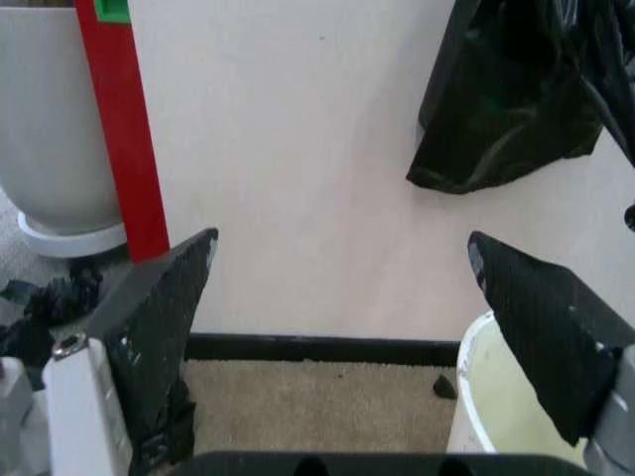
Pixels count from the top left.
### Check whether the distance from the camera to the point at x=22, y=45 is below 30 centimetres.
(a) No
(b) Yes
(a) No

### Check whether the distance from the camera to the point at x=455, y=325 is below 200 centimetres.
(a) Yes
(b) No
(a) Yes

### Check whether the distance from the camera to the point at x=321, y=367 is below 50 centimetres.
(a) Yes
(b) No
(b) No

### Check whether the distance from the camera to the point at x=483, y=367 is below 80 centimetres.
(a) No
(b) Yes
(b) Yes

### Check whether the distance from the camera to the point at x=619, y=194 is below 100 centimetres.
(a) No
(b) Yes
(b) Yes

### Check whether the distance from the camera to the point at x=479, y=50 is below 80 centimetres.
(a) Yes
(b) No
(a) Yes

